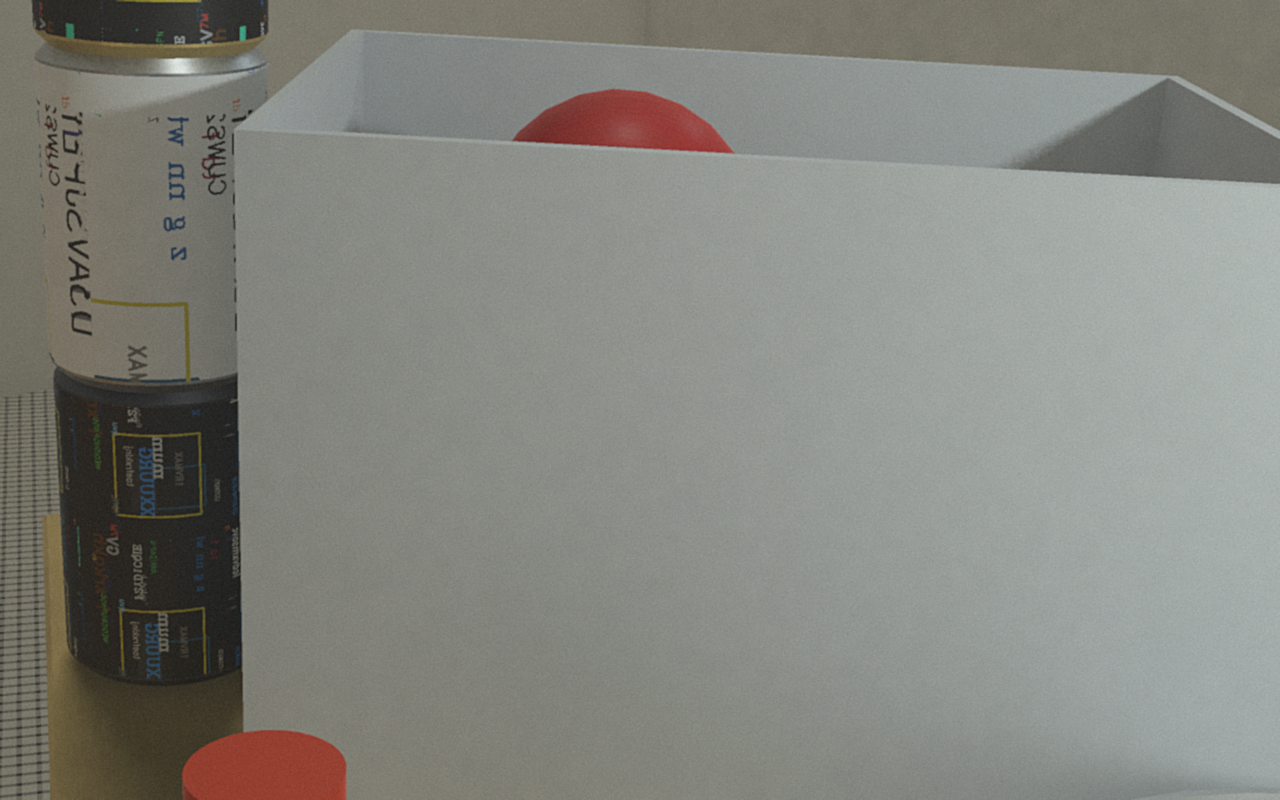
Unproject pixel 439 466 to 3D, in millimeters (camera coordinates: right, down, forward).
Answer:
(-55, 18, 489)

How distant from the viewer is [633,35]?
13.956ft

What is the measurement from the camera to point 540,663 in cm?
50.9

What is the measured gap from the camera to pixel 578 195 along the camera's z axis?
1.526ft

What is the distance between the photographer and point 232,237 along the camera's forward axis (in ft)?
1.930

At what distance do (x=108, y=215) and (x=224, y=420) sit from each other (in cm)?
8.1

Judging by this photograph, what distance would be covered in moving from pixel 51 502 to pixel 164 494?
2.397 metres

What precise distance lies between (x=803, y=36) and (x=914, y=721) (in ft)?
11.677

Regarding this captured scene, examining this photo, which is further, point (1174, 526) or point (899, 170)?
point (1174, 526)

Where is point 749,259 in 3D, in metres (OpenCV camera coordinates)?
(0.029, -0.037, 0.471)

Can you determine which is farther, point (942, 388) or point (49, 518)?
point (49, 518)

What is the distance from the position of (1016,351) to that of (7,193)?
3.024 m

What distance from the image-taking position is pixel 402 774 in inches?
20.47

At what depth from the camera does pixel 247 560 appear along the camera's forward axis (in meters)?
0.498

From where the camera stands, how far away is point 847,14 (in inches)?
151.78

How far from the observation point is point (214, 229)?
1.910 feet

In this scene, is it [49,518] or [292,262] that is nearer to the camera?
[292,262]

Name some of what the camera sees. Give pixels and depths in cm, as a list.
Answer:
- can (142, 215): 57.1 cm
